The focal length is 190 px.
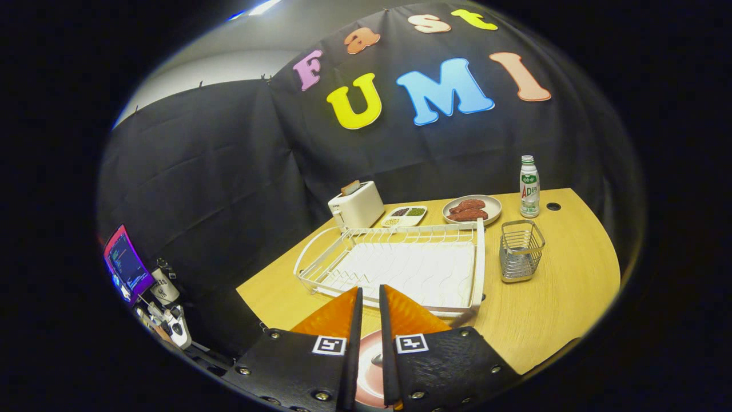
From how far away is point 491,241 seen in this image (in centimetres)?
38.8

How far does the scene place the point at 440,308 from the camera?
0.211 m

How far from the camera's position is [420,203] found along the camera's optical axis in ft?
2.642

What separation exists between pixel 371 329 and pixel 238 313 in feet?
3.117

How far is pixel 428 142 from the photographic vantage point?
0.708 metres

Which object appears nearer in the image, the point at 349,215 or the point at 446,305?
the point at 446,305

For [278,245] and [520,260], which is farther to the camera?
[278,245]

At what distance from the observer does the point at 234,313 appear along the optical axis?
675 millimetres

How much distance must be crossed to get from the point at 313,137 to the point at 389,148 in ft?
1.563

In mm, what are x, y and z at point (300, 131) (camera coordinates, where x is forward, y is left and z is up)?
(981, 434, 573)

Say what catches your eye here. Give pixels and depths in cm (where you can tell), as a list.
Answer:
- white dish rack [400, 266]: 42.5 cm
- toaster [355, 205]: 66.1 cm
- wooden table [549, 309]
- bottle [529, 186]: 36.4 cm
- divided tray [404, 216]: 69.6 cm
- pink plate [369, 372]

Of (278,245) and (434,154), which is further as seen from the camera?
(278,245)

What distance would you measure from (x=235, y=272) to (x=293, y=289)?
23.55 inches

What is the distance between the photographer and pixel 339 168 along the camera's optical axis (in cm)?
98.8

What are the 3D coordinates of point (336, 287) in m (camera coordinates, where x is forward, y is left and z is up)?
(0.413, 0.085, -0.204)

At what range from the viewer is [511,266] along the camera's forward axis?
0.258 meters

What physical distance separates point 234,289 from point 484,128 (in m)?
1.463

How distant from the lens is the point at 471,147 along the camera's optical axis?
62.6cm
